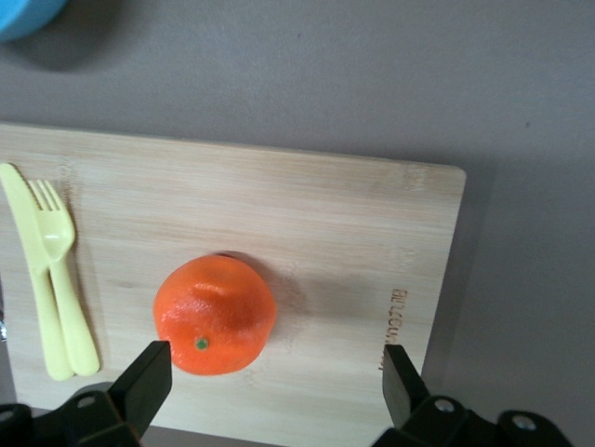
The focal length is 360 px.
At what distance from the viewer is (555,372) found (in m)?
0.269

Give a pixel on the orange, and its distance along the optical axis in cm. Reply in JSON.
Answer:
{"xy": [214, 315], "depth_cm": 20.2}

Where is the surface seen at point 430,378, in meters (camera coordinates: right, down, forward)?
(0.102, 0.118, 0.279)

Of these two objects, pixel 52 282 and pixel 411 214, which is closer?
pixel 411 214

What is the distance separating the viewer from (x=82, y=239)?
0.842 ft

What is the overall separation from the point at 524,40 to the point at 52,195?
315 millimetres

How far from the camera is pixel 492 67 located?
0.703 ft

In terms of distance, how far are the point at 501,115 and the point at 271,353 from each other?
226mm

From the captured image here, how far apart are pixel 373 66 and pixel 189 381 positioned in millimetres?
266

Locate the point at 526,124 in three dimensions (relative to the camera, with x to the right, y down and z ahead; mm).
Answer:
(141, -64, 222)

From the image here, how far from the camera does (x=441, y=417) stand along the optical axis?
100 millimetres

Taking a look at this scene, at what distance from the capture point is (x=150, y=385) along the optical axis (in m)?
0.130

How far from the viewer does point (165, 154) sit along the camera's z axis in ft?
0.764

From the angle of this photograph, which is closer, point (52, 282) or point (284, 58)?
point (284, 58)

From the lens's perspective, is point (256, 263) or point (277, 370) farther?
point (277, 370)

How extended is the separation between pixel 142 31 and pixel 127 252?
0.147 m

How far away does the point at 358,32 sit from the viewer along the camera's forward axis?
21.5 cm

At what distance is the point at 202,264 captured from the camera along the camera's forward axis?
0.709 ft
